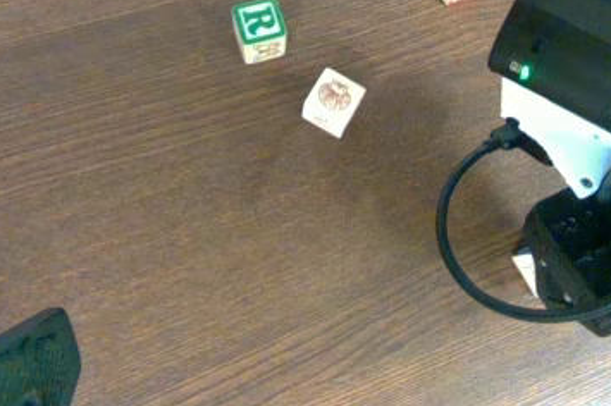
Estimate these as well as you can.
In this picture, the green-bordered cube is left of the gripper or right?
Left

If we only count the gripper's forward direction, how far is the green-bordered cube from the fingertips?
Around 29.3 cm

